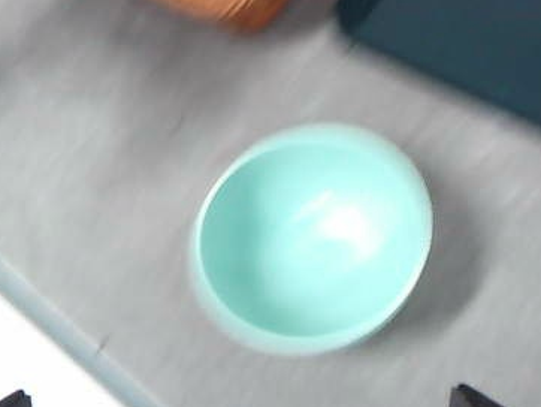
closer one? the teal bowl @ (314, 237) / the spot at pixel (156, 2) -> teal bowl @ (314, 237)
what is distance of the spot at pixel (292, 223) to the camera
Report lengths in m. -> 0.395
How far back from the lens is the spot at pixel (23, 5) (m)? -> 0.555
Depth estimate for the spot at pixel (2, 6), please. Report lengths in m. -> 0.562
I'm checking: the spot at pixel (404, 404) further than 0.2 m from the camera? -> yep
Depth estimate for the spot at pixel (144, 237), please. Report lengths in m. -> 0.425
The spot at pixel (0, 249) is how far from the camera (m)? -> 0.452
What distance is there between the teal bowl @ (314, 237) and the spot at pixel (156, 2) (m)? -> 0.238
